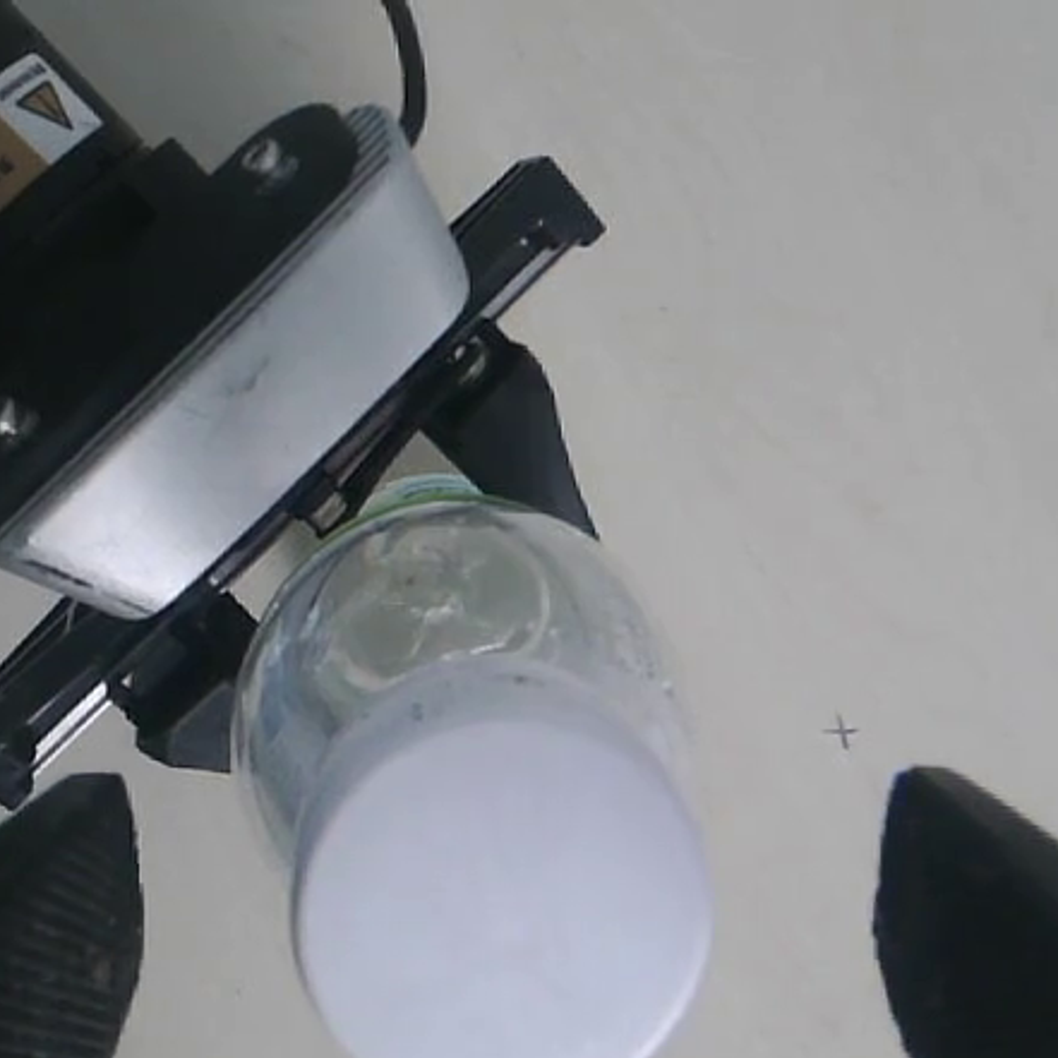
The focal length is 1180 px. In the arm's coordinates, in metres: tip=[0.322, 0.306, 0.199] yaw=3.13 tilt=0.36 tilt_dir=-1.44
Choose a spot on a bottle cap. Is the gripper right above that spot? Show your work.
Bottle cap: at (500, 922)
Going straight down, the gripper lands at: (516, 864)
Error right in the image ≈ -0.002 m
Error up in the image ≈ -0.003 m
Image right, in the arm's axes = (cos(yaw), sin(yaw)) = (cos(3.13), sin(3.13)) = (-1.000, 0.012)
Image up, in the arm's axes = (-sin(yaw), cos(yaw)) = (-0.012, -1.000)
Move = error right * image right + error up * image up = -0.002 * (-1.000, 0.012) + (-0.003) * (-0.012, -1.000) = (0.002, 0.003) m
New position = tip + move = (0.322, 0.306) + (0.002, 0.003) = (0.324, 0.309) m
Length of the move = sqrt(0.002^2 + 0.003^2) = 0.004 m
Lined up (within 0.02 m)? 0.004 < 0.02, so yes
